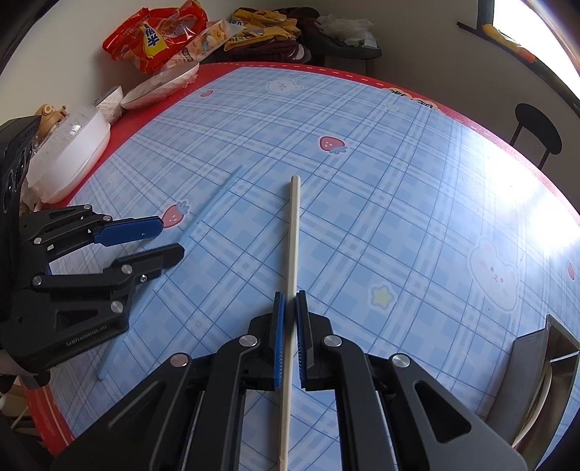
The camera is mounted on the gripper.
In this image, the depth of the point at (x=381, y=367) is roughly 7 centimetres.
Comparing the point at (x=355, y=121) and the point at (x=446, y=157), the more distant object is the point at (x=355, y=121).
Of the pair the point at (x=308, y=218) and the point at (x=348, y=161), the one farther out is the point at (x=348, y=161).
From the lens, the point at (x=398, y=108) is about 23 centimetres away.
